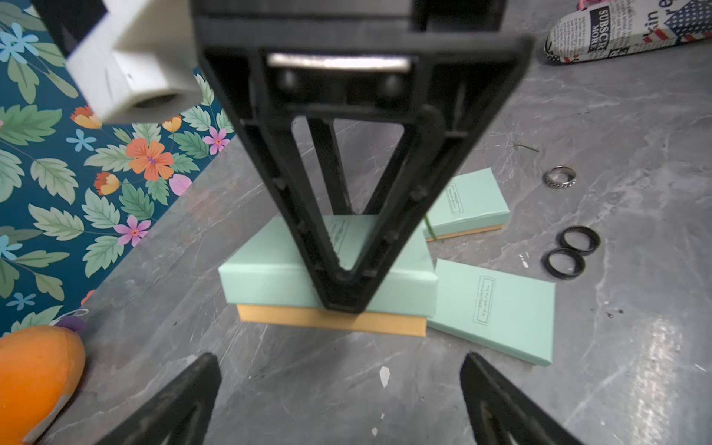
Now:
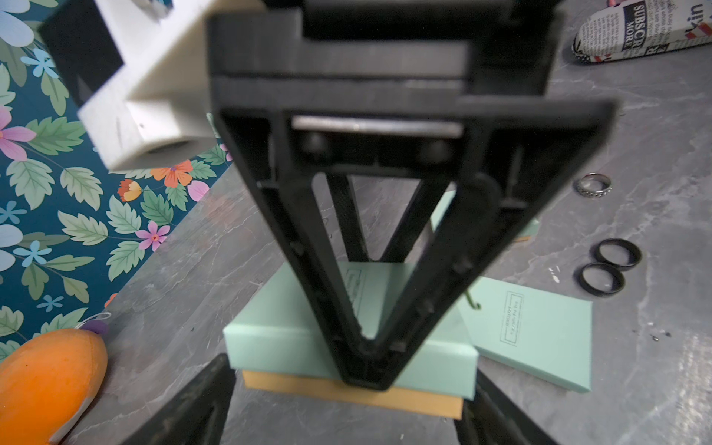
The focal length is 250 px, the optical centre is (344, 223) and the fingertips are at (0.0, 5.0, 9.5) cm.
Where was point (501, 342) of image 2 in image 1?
[474, 323]
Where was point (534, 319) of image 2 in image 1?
[504, 300]
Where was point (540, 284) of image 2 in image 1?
[511, 269]
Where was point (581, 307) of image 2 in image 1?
[546, 288]
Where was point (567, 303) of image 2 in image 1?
[534, 284]
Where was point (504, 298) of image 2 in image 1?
[478, 282]
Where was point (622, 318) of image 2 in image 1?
[582, 298]
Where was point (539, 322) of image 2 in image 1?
[508, 304]
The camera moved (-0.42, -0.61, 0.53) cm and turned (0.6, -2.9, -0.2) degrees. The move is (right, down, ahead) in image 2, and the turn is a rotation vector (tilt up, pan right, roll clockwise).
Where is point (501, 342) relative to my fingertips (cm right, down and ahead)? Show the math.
In image 1: (474, 323)
Lens distortion: small, but non-square pixels can throw off triangulation
Estimated depth ≈ 17.6 cm
Right of the camera ≈ 11.1 cm
Down from the camera ≈ 7.9 cm
From the fingertips = (right, down, depth) − fingertips = (11.1, 7.9, 17.6) − (0.0, 5.0, 9.5) = (11.1, 2.9, 8.1) cm
Would closing now pinch that exact spot? no
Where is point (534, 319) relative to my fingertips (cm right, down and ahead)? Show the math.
In image 1: (504, 300)
Lens distortion: small, but non-square pixels can throw off triangulation
Estimated depth ≈ 17.7 cm
Right of the camera ≈ 13.5 cm
Down from the camera ≈ 6.3 cm
From the fingertips = (right, down, depth) − fingertips = (13.5, 6.3, 17.7) − (0.0, 5.0, 9.5) = (13.5, 1.3, 8.2) cm
Would closing now pinch that exact spot? no
